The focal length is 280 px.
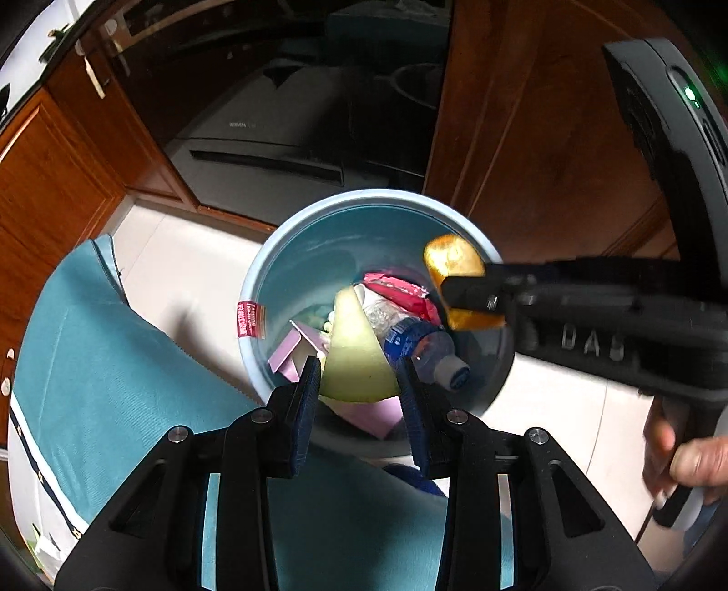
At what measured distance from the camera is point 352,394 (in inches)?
4.46

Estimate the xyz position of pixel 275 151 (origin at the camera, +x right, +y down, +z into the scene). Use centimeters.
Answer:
(-12.8, -22.9, 38.9)

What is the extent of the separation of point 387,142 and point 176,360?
0.327 metres

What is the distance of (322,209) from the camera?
0.251m

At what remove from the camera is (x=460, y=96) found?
207mm

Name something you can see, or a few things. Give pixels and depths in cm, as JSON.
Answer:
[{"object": "orange peel", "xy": [451, 259], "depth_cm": 14.8}, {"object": "red wrapper", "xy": [401, 291], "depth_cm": 37.4}, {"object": "open blue trash bin", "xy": [291, 255], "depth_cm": 26.8}, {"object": "dark appliance", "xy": [273, 137], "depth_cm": 36.0}, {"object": "plastic bottle", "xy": [423, 346], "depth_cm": 26.7}, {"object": "pale green melon rind", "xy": [355, 355], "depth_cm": 12.7}]

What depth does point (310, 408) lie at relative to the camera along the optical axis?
0.093 meters

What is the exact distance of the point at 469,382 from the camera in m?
0.229

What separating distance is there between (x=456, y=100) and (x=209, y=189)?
1.955 ft

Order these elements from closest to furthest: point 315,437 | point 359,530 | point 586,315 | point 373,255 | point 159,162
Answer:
point 586,315 < point 359,530 < point 315,437 < point 373,255 < point 159,162

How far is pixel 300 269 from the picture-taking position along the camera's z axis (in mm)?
294

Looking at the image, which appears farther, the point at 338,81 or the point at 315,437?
the point at 338,81

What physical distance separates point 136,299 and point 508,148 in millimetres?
1021

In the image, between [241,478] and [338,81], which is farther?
[338,81]

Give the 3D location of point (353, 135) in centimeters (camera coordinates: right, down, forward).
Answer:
(-0.4, -20.4, 31.4)

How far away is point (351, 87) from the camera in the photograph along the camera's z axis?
247mm

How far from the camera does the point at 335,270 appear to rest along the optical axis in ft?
1.144

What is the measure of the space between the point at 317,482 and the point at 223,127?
493mm
